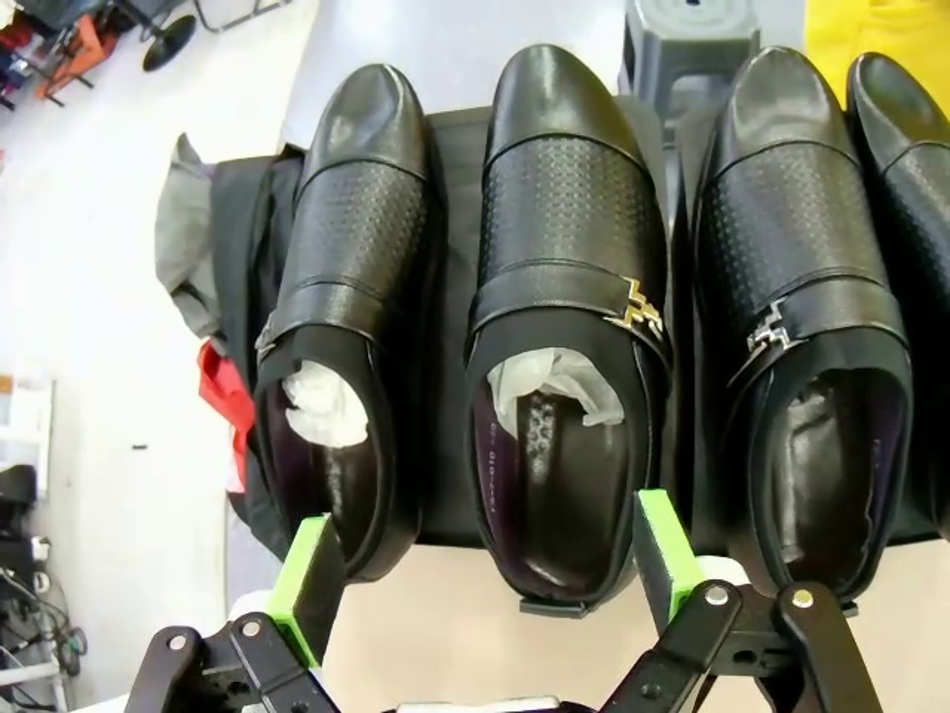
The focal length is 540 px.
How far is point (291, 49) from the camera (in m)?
1.71
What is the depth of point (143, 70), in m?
2.00
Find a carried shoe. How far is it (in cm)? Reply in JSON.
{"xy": [342, 333], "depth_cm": 21.4}
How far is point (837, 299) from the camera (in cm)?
16.9
